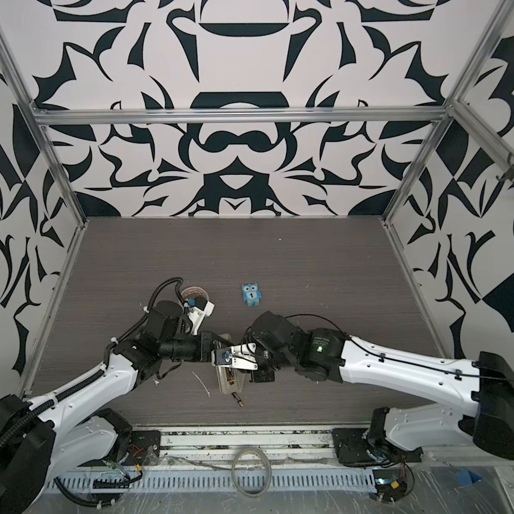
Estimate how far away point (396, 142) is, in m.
1.036
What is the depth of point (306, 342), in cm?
59.6
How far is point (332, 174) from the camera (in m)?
1.140
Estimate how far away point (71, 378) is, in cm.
51.6
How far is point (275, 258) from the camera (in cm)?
112.7
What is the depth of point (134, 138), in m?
1.020
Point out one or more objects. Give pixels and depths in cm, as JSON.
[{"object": "blue owl toy block", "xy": [251, 293], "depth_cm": 100.4}]
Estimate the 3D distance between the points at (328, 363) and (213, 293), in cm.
51.9
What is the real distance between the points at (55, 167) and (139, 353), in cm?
74.3
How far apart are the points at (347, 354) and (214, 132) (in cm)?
75.6
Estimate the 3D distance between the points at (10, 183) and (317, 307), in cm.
94.6
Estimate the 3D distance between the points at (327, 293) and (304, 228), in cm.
30.4
